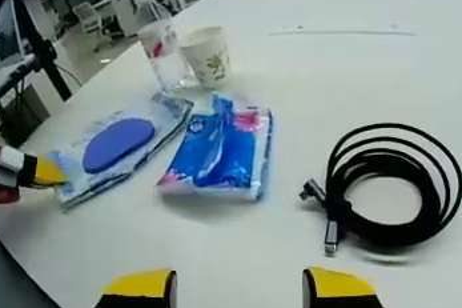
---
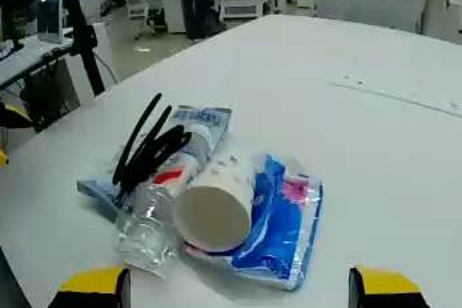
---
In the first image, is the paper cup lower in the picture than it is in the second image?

No.

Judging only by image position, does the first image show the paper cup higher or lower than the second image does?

Higher.

